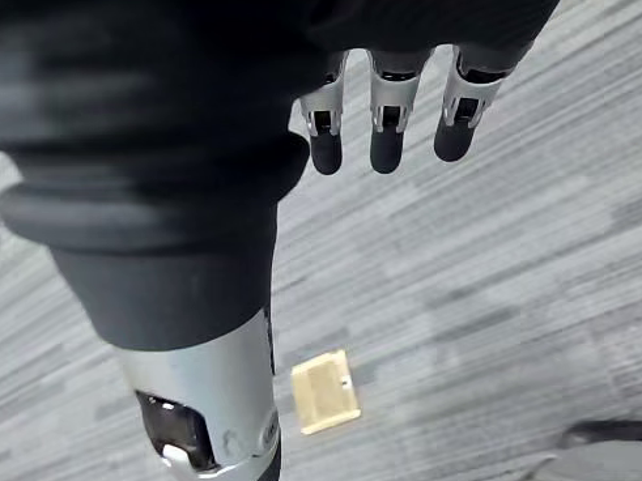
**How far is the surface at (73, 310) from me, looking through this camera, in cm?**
about 104.3 centimetres

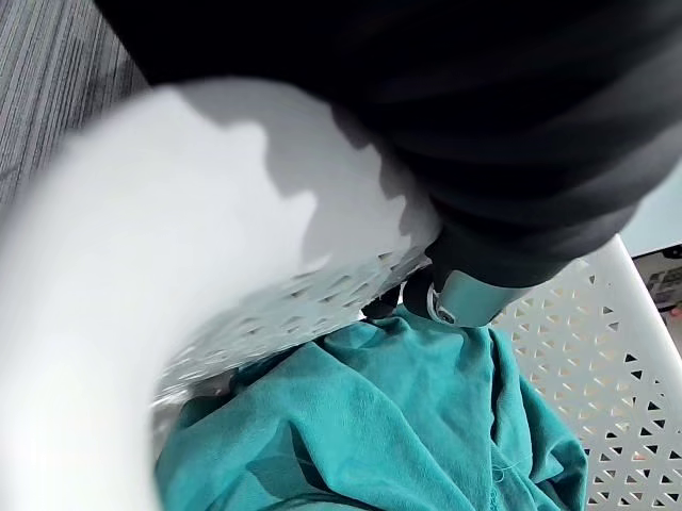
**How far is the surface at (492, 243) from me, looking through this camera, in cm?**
about 6.4 centimetres

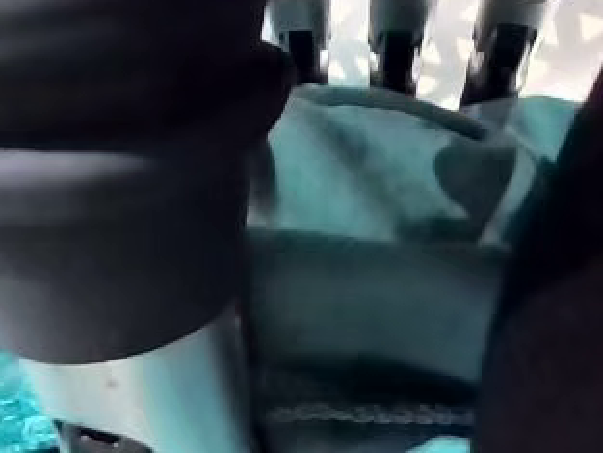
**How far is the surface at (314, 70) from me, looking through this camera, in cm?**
about 11.9 centimetres

